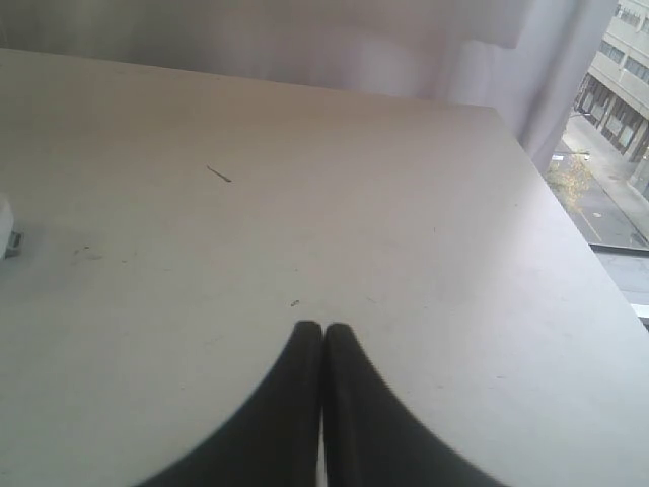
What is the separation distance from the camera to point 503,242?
419mm

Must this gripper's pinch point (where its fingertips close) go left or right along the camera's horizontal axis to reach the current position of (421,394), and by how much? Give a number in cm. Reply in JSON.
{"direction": "right", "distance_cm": 5.8}

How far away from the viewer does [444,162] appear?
0.53 meters

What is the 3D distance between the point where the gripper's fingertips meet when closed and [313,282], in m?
0.24

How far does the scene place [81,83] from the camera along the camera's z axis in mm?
604

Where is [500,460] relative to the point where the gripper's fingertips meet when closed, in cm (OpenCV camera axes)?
(9.3, 9.3, 14.3)

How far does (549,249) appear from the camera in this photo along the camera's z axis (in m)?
0.42

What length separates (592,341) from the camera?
0.34 metres

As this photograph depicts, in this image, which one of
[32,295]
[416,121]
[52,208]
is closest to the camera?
[32,295]

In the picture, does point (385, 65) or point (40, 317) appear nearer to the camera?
point (40, 317)

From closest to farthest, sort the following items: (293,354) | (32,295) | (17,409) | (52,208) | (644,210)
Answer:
1. (293,354)
2. (17,409)
3. (32,295)
4. (52,208)
5. (644,210)

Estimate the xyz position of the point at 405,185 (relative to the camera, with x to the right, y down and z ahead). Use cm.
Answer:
(7.9, -3.5, 48.2)

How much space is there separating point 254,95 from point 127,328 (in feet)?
1.26

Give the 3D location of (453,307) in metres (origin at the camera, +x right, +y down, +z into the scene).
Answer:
(0.092, 0.061, 0.352)

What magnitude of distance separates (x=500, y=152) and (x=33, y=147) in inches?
18.71

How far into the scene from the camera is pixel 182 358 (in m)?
0.30

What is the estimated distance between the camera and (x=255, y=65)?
27.30 inches

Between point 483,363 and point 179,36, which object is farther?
point 179,36

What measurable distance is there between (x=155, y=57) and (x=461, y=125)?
0.42 m

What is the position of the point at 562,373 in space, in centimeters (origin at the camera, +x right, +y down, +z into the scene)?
(14.9, 9.5, 31.3)

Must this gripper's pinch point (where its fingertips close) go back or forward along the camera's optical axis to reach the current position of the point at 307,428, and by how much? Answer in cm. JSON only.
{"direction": "back", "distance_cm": 4.4}

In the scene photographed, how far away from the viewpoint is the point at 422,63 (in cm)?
68.7

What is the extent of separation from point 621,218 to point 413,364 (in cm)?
168.0

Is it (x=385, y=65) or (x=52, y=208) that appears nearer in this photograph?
(x=52, y=208)

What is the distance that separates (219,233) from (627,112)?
1.66 metres

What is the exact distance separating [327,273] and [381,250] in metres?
0.05

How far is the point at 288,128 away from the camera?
1.831 ft
